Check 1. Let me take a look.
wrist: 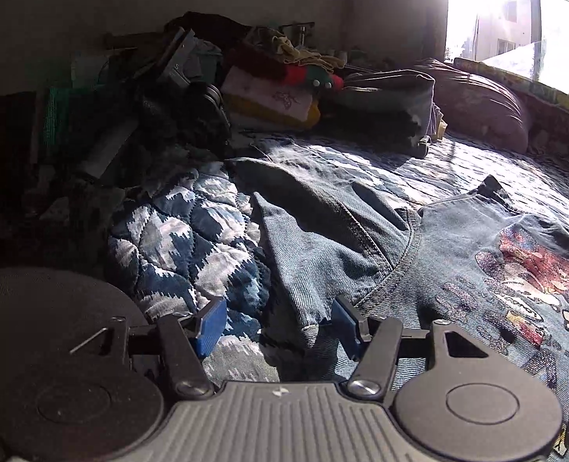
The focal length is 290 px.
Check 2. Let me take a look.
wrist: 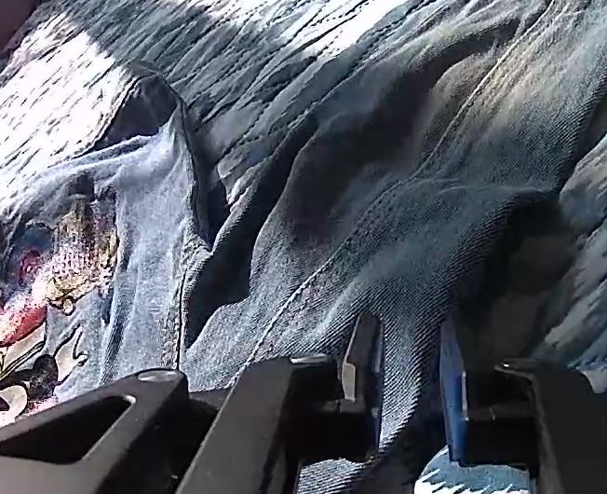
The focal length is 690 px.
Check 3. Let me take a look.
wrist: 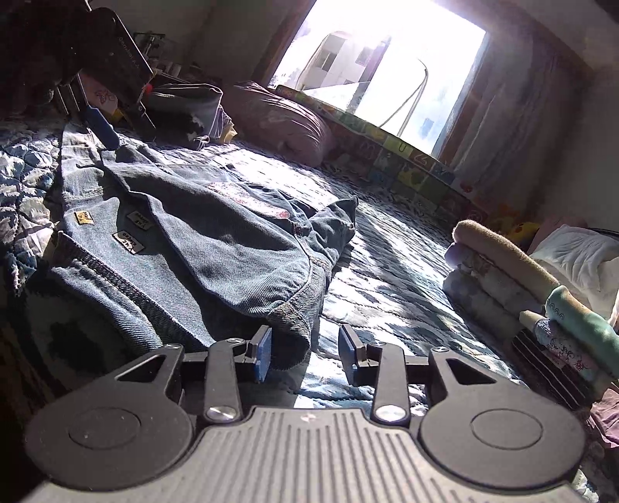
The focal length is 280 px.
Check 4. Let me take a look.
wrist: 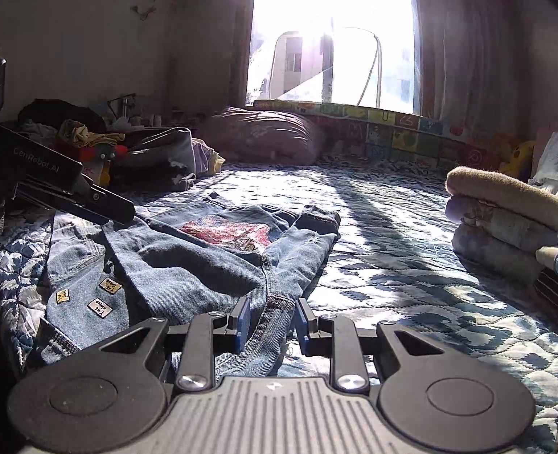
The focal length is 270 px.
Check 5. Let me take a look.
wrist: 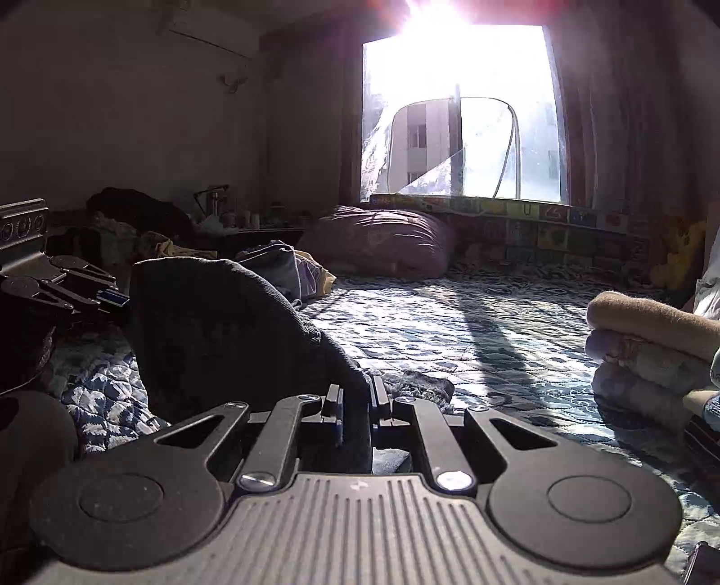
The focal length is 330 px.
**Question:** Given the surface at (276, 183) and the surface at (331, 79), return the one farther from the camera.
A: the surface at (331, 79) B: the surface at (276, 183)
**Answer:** B

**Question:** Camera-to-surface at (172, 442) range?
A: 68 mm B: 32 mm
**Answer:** A

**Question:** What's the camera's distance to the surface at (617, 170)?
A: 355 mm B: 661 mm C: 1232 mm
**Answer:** C

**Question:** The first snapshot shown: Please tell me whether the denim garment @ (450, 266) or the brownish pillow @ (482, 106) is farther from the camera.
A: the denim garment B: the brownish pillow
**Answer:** B

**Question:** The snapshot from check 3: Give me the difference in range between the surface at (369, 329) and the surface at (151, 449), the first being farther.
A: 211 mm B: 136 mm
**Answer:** A

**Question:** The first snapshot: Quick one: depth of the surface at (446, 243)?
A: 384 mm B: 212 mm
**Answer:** B

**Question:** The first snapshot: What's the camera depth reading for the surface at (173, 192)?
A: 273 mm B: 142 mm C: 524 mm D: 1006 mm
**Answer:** A

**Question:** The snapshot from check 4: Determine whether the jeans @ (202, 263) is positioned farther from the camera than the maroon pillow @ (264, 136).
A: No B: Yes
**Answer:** A

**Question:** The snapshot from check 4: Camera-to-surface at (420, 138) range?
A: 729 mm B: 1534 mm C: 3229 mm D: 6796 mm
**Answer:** B

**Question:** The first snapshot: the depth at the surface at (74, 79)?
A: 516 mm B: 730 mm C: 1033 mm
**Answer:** C

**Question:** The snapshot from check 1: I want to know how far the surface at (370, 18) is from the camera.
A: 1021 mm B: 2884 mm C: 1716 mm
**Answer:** C

